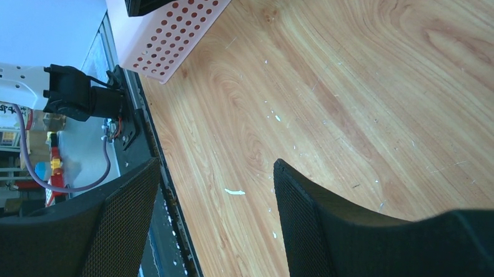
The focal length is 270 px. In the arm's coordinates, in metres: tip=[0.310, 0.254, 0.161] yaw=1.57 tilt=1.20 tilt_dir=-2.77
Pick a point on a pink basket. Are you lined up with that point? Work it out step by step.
Pink basket: pixel (156, 37)
Spot straight below the gripper: (326, 170)
Error right in the image ~ -0.206 m
Error up in the image ~ 0.190 m
Image right, in the arm's axes = (cos(yaw), sin(yaw)) = (cos(1.57), sin(1.57)) = (0.001, 1.000)
Image up, in the arm's axes = (-sin(yaw), cos(yaw)) = (-1.000, 0.001)
Move = error right * image right + error up * image up = -0.206 * (0.001, 1.000) + 0.190 * (-1.000, 0.001) = (-0.190, -0.206) m
Goal = tip + move = (0.310, 0.254) + (-0.190, -0.206) = (0.120, 0.048) m
Length of the move = sqrt((-0.190)**2 + (-0.206)**2) = 0.280 m
Lined up (within 0.02 m)? 0.280 >= 0.02, so no
